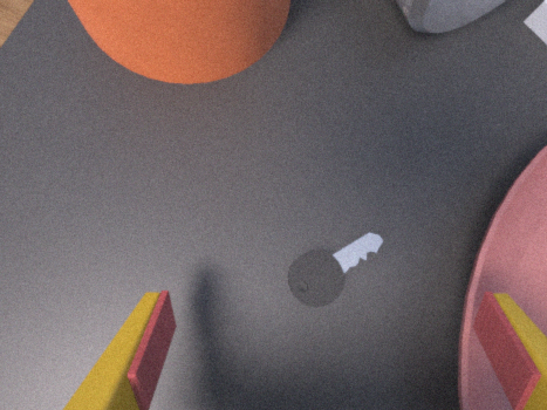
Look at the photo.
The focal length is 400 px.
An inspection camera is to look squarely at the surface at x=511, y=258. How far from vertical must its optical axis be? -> 26°
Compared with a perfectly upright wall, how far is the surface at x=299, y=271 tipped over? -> 90°
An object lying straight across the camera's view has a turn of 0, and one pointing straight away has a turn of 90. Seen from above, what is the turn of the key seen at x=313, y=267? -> 21°
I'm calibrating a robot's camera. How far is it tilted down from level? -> 77°
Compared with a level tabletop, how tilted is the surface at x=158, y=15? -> 90°
